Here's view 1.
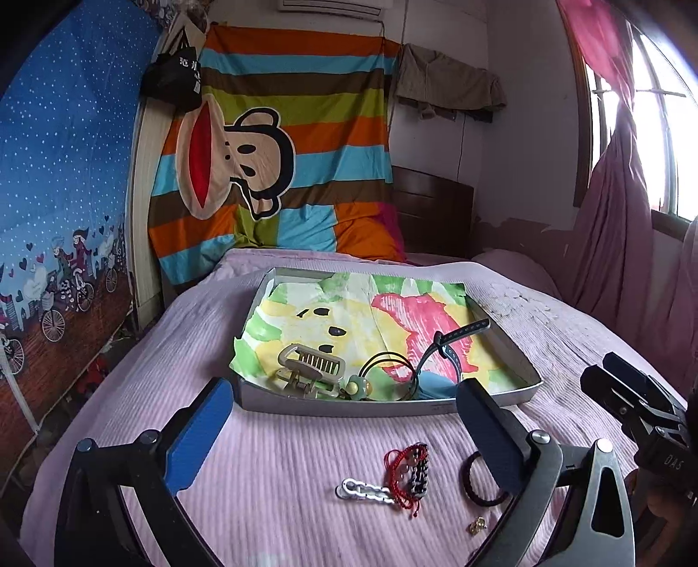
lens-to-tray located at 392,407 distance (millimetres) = 221
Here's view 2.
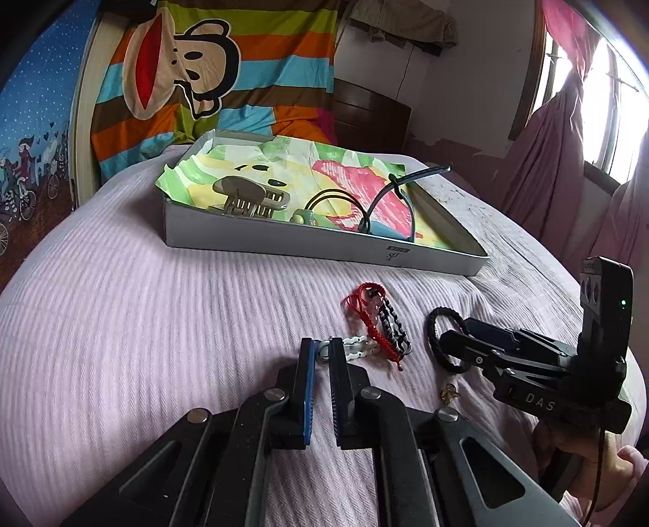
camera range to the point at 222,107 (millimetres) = 945
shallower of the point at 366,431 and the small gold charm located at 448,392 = point at 366,431
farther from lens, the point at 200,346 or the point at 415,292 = point at 415,292
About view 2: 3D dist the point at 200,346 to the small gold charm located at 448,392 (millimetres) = 152
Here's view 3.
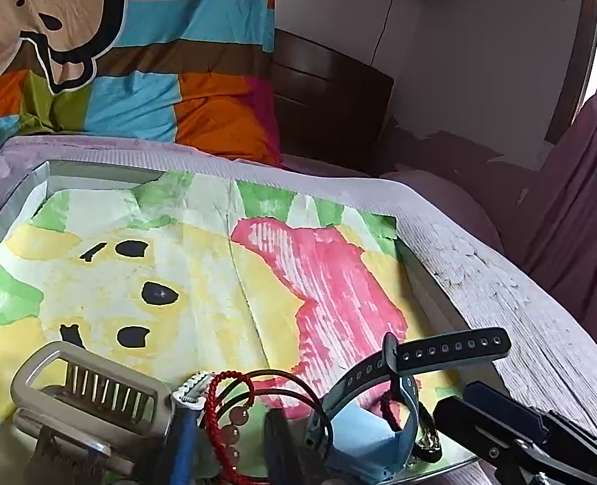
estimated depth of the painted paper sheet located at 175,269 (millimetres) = 236
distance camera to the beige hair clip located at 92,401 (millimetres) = 126
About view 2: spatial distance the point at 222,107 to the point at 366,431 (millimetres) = 1363
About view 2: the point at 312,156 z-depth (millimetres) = 352
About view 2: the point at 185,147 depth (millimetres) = 836
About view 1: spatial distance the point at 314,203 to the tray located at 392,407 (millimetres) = 1241
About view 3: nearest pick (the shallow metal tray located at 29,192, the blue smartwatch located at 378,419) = blue smartwatch
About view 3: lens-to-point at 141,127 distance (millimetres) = 966
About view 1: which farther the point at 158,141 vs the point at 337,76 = point at 337,76
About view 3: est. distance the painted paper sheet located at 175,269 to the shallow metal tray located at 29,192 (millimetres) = 123
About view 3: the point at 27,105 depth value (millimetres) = 805
